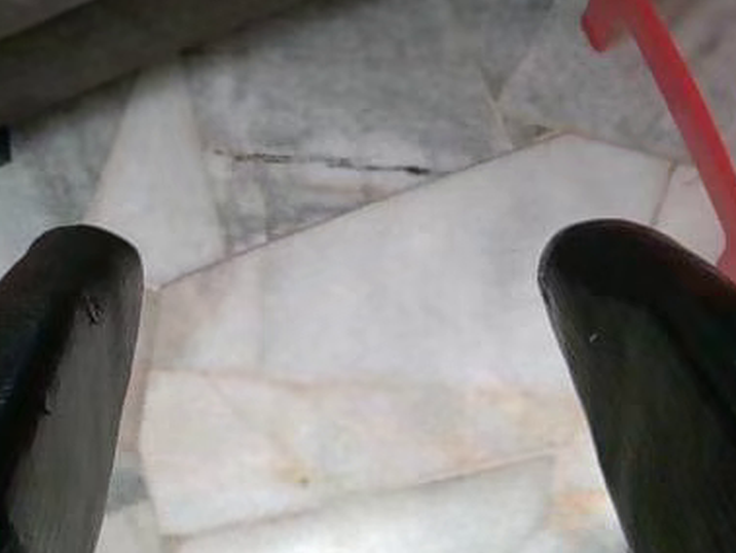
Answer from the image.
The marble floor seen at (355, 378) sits 71.3 cm from the camera.
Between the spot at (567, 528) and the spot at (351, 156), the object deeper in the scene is the spot at (351, 156).
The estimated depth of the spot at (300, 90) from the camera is 81.0 cm.
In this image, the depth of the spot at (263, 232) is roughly 77.7 cm.
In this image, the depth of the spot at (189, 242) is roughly 79.7 cm.
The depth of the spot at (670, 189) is 68.2 cm.
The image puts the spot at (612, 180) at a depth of 69.7 cm.
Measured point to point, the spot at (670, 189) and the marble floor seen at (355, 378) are 31.4 cm apart.
